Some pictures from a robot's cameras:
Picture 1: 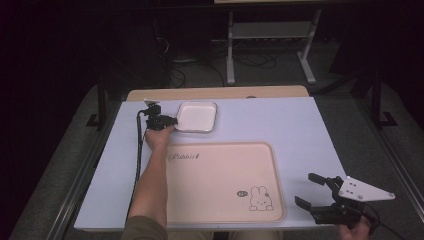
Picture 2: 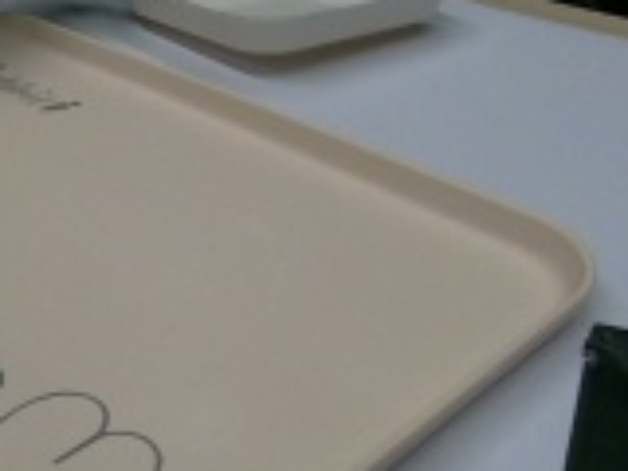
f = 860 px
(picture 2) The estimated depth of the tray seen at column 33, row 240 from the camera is 302 mm.
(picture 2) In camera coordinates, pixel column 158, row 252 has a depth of 300 mm.
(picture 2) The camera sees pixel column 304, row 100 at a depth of 426 mm.
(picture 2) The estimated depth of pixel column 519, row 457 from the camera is 237 mm.
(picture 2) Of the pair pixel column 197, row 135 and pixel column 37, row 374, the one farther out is pixel column 197, row 135.
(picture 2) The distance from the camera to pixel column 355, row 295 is 286 mm.
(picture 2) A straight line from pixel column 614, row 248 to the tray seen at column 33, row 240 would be 208 mm long.
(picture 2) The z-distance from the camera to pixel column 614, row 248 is 327 mm.
